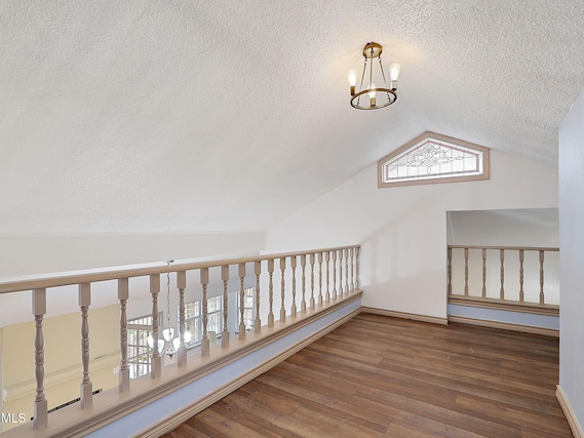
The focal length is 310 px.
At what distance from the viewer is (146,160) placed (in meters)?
2.54

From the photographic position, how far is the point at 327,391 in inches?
91.5

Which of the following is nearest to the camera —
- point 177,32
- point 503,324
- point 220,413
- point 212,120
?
point 177,32

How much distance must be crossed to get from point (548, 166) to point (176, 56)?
12.9 feet

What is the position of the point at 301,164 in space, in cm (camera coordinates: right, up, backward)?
(11, 66, -374)

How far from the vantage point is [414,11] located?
1.66 m

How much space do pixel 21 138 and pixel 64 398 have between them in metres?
5.97

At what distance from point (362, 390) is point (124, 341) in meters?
1.71

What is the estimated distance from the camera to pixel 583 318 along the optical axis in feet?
5.69

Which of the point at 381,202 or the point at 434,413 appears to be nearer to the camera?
the point at 434,413

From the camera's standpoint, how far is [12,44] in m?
1.43

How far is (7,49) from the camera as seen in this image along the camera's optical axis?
144cm

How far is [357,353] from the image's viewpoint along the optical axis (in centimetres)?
305

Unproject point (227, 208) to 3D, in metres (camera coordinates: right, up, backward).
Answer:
(-0.86, 0.14, -4.07)

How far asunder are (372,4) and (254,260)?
1.91 metres

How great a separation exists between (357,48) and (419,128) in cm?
208

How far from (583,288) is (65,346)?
751 centimetres

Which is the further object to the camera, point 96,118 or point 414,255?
point 414,255

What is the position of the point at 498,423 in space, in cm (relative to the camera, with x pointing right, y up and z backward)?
(127, -126, -196)

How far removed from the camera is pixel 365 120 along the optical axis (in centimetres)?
335

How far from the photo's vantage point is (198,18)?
1680 mm

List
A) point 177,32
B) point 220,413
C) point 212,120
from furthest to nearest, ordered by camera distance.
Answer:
point 212,120, point 220,413, point 177,32

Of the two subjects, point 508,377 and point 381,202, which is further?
point 381,202
